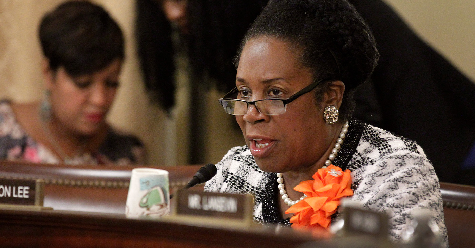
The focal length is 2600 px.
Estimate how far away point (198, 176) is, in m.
3.693
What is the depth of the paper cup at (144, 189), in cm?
359.1
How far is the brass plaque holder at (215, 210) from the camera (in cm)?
346.5
